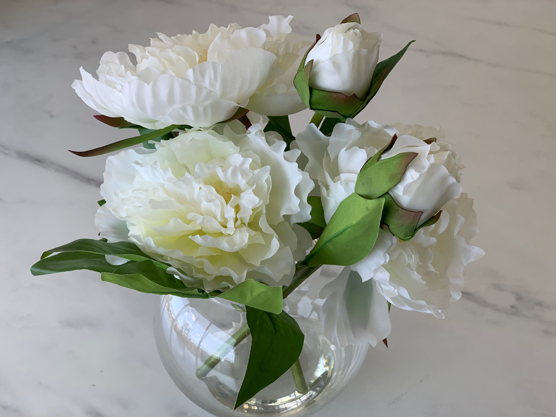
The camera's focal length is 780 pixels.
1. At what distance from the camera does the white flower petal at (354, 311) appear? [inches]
Approx. 17.8in
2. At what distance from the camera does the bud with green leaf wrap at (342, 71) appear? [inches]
Approx. 15.7in
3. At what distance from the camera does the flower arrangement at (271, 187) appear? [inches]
Approx. 16.0in
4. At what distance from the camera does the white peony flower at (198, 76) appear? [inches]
Approx. 15.4in
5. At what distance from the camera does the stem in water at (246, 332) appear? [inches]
Approx. 20.6in
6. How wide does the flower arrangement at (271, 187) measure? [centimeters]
Approx. 22.7cm
